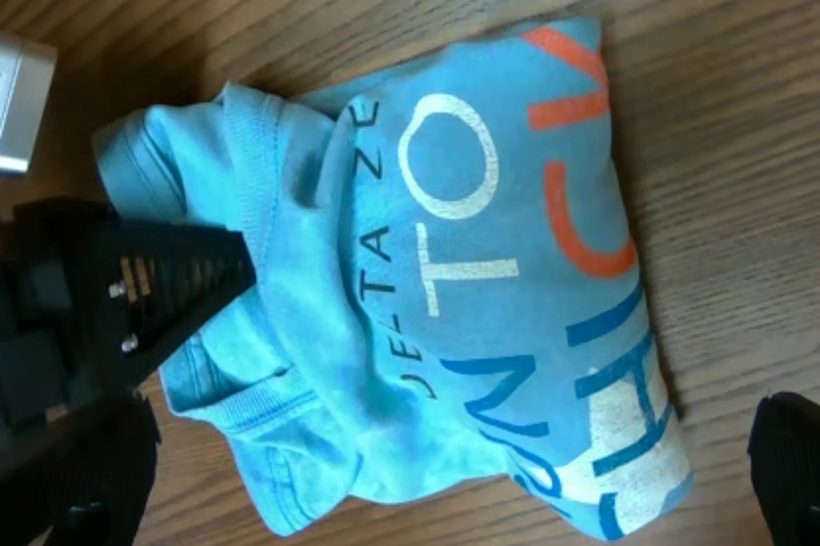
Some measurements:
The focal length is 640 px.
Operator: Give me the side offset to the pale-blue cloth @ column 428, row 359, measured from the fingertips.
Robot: Left 0.9 centimeters
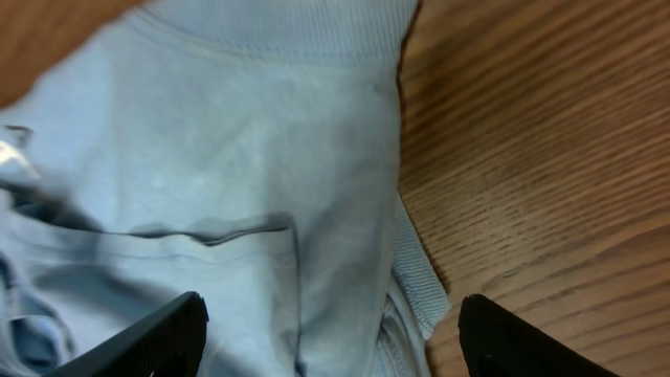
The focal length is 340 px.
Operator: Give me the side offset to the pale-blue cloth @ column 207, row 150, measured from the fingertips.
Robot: Left 4.4 centimeters
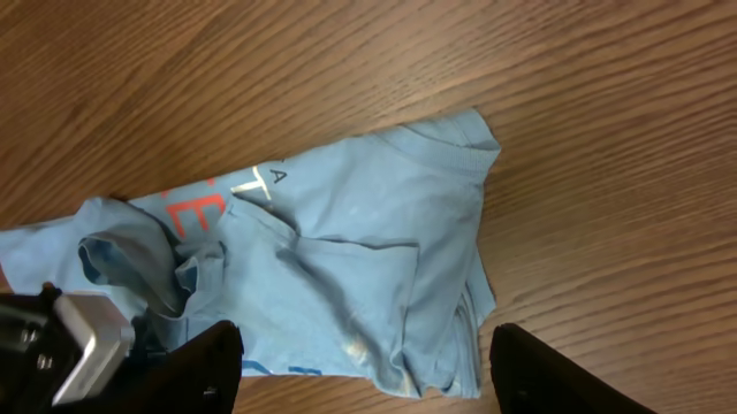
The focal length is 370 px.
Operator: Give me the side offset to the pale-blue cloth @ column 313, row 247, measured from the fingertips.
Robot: Left 4.2 centimeters
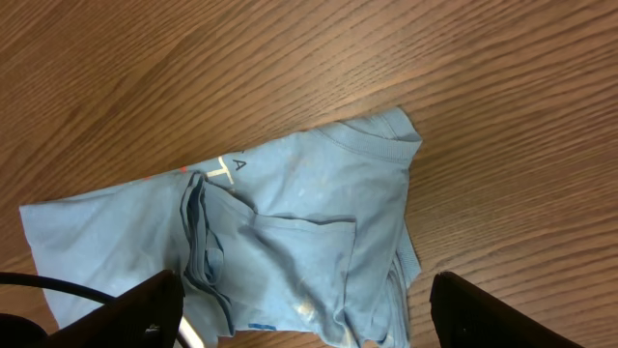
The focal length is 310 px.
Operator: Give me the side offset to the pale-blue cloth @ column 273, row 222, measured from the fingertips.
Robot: Left 3.2 centimeters
